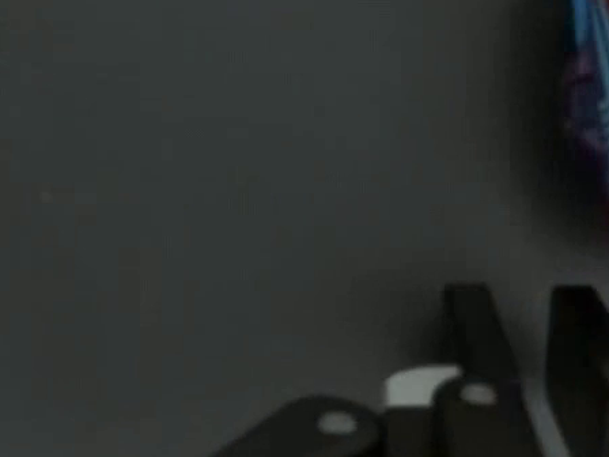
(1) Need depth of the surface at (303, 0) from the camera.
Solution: 0.187 m
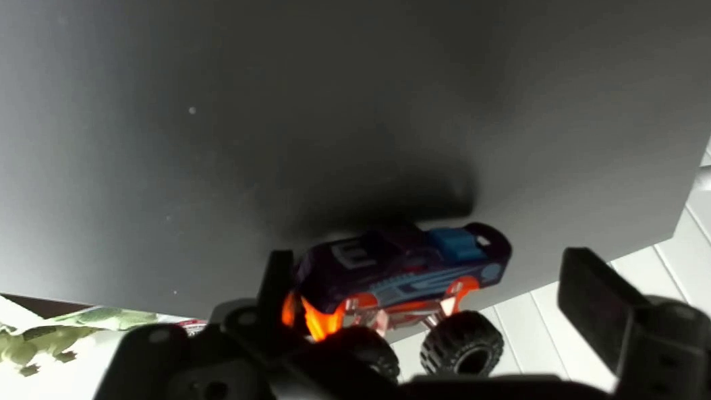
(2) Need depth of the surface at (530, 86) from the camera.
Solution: 0.115 m
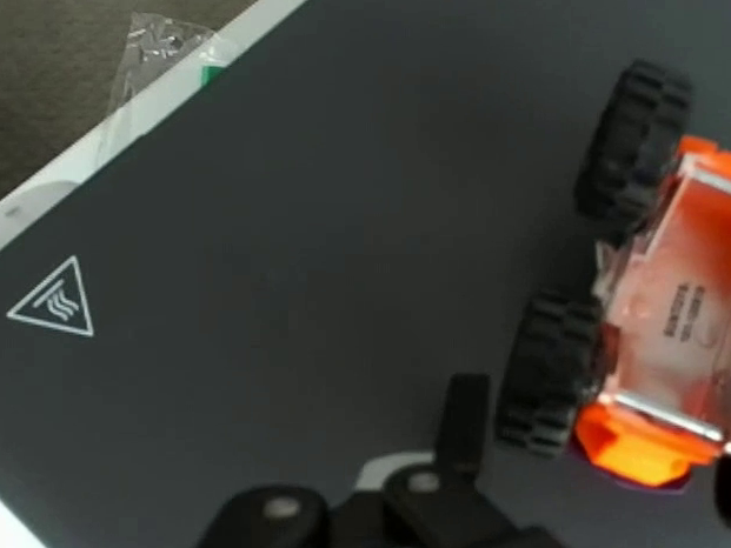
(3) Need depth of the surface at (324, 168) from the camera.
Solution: 0.179 m
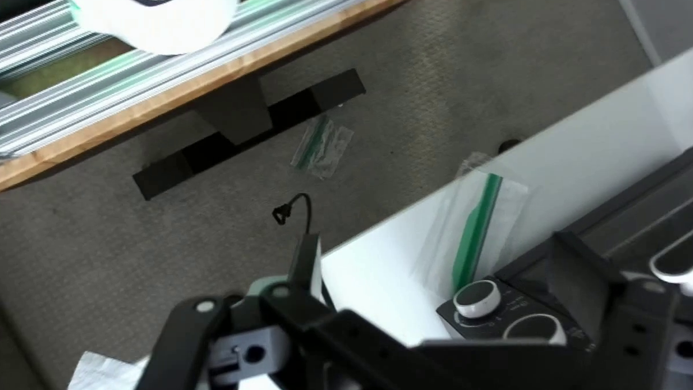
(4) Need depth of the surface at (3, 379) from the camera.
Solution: 1.045 m
